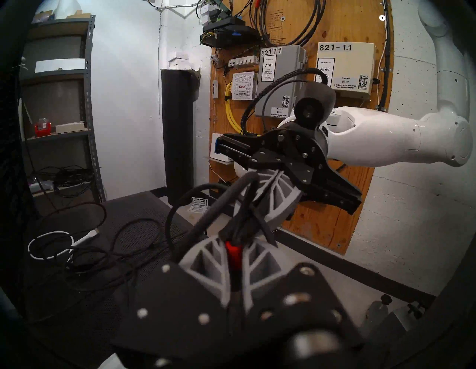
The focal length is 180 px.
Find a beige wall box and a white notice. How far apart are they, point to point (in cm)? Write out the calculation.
Beige wall box: pixel (345, 69), depth: about 68.7 cm
White notice: pixel (243, 86), depth: about 111.2 cm
Offset in the image plane: about 44.1 cm
Depth offset = 111.2 - 68.7 = 42.5 cm
Distance = sqrt(offset in the image plane^2 + depth offset^2) = sqrt(44.1^2 + 42.5^2) = 61.2 cm
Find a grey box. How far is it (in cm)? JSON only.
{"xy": [290, 61], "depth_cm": 81.6}
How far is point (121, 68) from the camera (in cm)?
126.3
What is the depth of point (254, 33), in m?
0.937
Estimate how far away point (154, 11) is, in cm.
125.8
